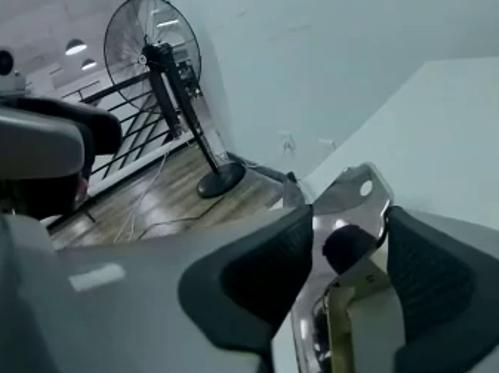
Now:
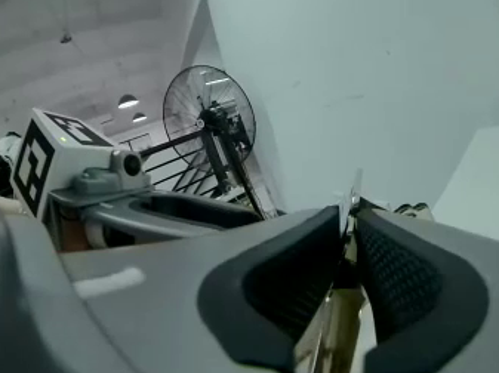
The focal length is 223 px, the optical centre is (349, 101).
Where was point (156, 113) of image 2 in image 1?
[105, 59]
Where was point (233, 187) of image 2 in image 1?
[184, 131]
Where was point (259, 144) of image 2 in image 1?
[206, 82]
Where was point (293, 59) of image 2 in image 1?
out of view
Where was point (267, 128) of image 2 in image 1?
[213, 64]
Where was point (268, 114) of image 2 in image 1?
[215, 49]
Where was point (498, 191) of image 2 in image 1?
[436, 112]
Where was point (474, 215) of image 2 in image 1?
[404, 134]
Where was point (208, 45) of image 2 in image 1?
out of view
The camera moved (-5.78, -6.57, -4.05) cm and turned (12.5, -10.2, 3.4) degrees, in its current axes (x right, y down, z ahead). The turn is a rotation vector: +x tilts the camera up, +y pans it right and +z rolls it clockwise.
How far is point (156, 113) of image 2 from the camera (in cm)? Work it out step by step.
In image 1: (105, 59)
Lens distortion: too large to triangulate
Estimated depth ≈ 512.7 cm
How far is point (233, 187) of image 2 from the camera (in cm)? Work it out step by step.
In image 1: (184, 131)
Lens distortion: too large to triangulate
Estimated depth ≈ 276.0 cm
